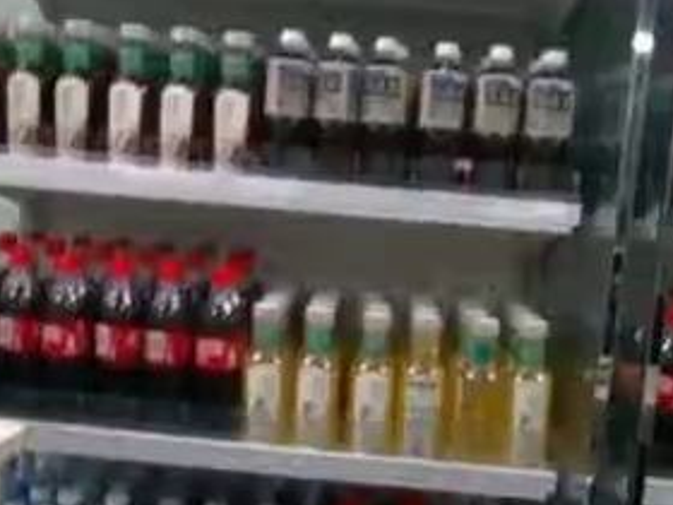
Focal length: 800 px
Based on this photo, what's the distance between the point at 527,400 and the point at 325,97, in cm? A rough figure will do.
roughly 50 centimetres
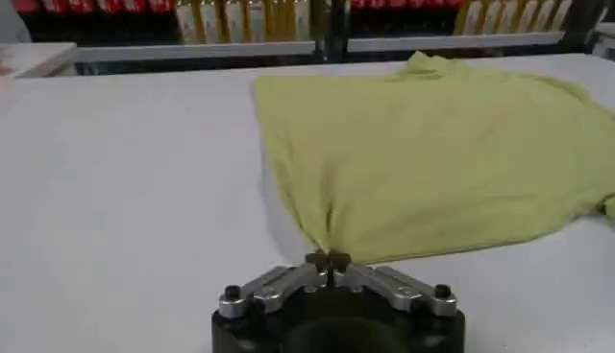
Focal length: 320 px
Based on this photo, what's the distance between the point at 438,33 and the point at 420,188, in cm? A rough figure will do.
roughly 108 centimetres
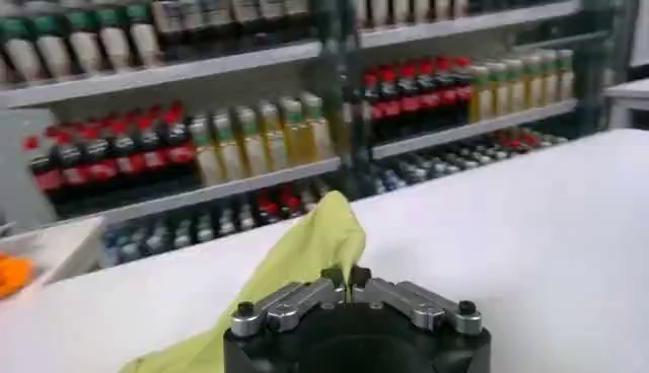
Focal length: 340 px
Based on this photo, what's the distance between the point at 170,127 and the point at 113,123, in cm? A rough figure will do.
roughly 20 centimetres
